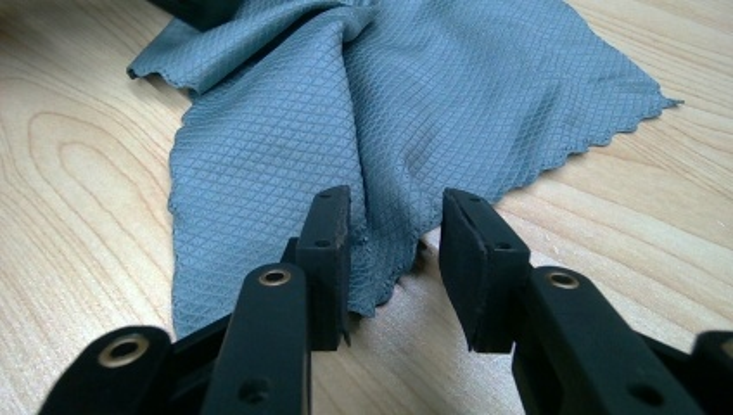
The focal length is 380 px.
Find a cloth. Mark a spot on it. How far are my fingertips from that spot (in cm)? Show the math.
Where the fingertips would meet: pixel (395, 229), depth ≈ 11.2 cm
Cloth: pixel (395, 99), depth ≈ 12.5 cm
Forward = object depth - fingertip depth = 12.5 - 11.2 = 1.3 cm
Right of the fingertips ≈ 0.1 cm
Down from the fingertips ≈ -4.3 cm
Straight-line distance = √(forward² + right² + down²) = √(1.3² + 0.1² + (-4.3)²) = 4.5 cm
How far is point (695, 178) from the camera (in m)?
0.128
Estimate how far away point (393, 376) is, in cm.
9.5
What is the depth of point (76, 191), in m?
0.123
